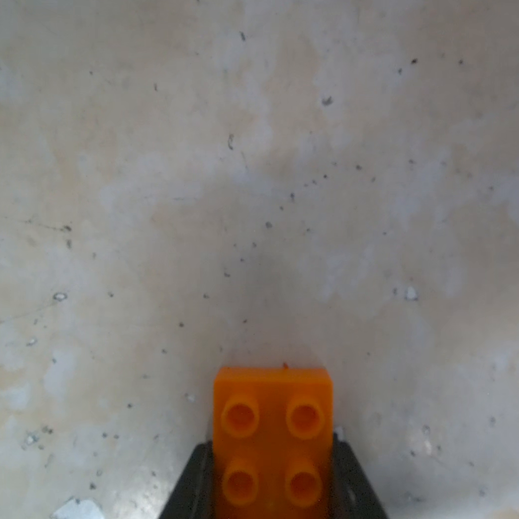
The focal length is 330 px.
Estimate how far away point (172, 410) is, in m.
0.088
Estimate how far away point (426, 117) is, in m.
0.083
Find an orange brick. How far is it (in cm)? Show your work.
Position in the image: (271, 437)
Edges: (214, 471), (329, 471)
Span in pixels = 329 - 214 = 115 px
Real span ≈ 2.7 cm
Distance from the camera = focal length × real span / span in pixels = 330 × 2.7 / 115 = 7.7 cm
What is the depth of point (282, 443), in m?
0.079
